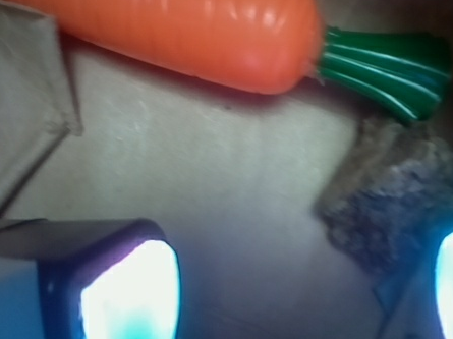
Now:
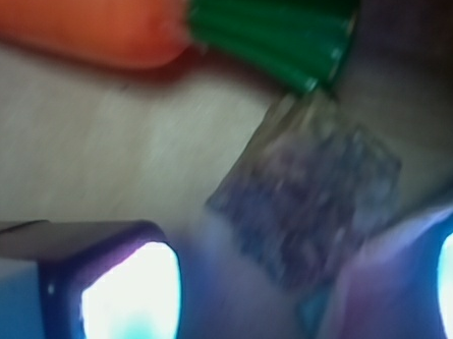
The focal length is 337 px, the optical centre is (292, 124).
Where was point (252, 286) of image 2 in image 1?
[339, 273]
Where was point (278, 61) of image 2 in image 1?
[386, 99]
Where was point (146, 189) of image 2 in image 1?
[251, 194]
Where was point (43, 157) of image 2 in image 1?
[157, 164]
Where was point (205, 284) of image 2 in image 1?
[302, 272]
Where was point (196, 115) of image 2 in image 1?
[291, 132]
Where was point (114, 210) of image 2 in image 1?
[225, 211]
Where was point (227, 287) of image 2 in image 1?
[320, 274]
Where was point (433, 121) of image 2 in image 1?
out of view
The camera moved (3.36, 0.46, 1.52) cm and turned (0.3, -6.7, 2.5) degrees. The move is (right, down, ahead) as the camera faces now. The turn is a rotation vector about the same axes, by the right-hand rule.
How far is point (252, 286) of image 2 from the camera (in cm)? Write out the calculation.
Match in image 1: (339, 273)
Lens distortion: small
Corrected for the turn = (339, 273) rotated by (-0.3, 6.7, -2.5) degrees = (387, 276)
Disparity in x = 387 - 252 = 135 px
Pixels from centre = 387 - 292 = 95 px
Depth = (focal length · move right - pixels from centre · move ahead) / disparity = (337 · 3.36 - 95 · 1.52) / 135 = (1132.32 - 144.4) / 135 = 987.92 / 135 = 7.3 cm
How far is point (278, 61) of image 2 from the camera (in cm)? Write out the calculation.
Match in image 1: (386, 99)
Lens distortion: small
Corrected for the turn = (386, 99) rotated by (-0.3, 6.7, -2.5) degrees = (429, 95)
Disparity in x = 429 - 278 = 151 px
Pixels from centre = 429 - 292 = 137 px
Depth = (focal length · move right - pixels from centre · move ahead) / disparity = (337 · 3.36 - 137 · 1.52) / 151 = (1132.32 - 208.24) / 151 = 924.08 / 151 = 6.1 cm
